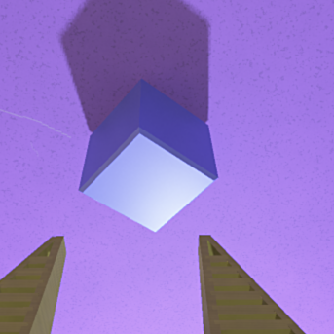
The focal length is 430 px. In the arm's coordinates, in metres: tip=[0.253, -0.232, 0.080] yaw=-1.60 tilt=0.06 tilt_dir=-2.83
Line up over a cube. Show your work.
Cube: pixel (148, 158)
Spot straight below the gripper: (134, 187)
Gap right in the image ≈ 0.006 m
Gap up in the image ≈ 0.015 m
Image right, in the arm's axes = (cos(yaw), sin(yaw)) = (cos(-1.60), sin(-1.60)) = (-0.029, -1.000)
Image up, in the arm's axes = (-sin(yaw), cos(yaw)) = (1.000, -0.029)
Move = gap right · image right + gap up · image up = 0.006 · (-0.029, -1.000) + 0.015 · (1.000, -0.029) = (0.015, -0.006) m
Target = tip + move = (0.253, -0.232) + (0.015, -0.006) = (0.268, -0.238) m
Distance to move = √(0.015² + (-0.006)²) = 0.016 m
Already lined up (within 0.02 m)? 0.016 < 0.02, so yes
